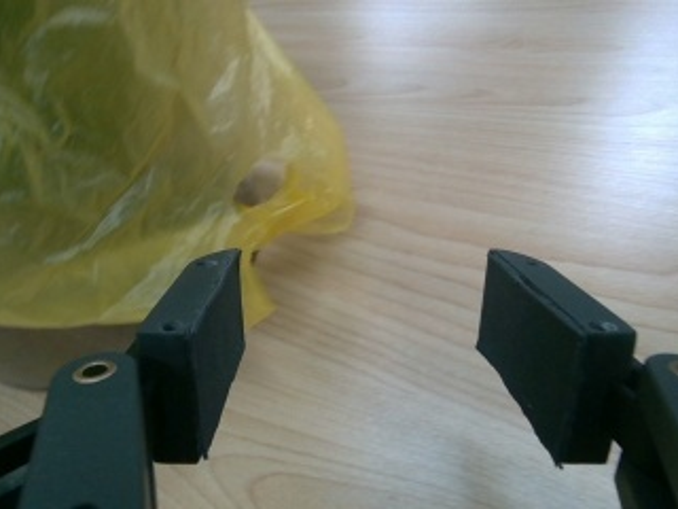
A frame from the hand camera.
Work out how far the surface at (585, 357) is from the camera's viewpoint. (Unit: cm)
7 cm.
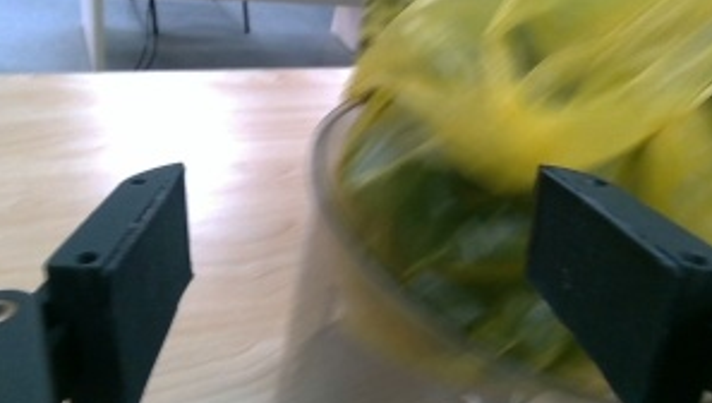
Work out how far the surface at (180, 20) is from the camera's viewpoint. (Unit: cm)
214 cm.
